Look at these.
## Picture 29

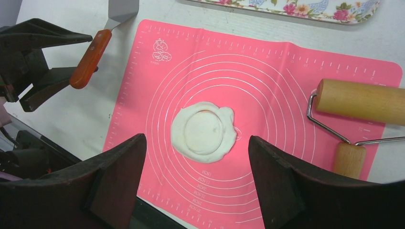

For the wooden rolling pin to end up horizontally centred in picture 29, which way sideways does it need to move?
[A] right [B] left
B
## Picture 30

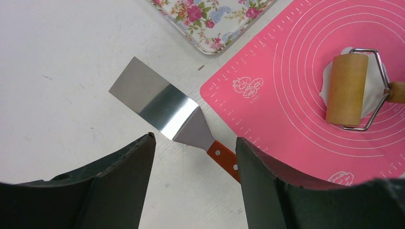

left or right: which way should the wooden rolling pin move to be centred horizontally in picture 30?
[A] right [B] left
B
